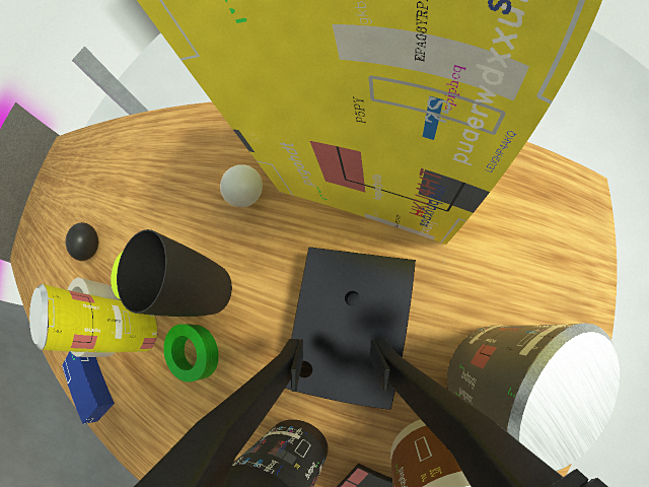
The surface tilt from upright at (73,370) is 90°.
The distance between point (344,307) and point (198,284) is 105 mm.
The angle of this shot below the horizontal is 70°.
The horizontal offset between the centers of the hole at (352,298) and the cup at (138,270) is 133 mm.
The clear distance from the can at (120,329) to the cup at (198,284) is 50 mm.
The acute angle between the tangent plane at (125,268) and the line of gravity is 0°.
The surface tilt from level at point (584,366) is 0°.
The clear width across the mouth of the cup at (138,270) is 56 mm.
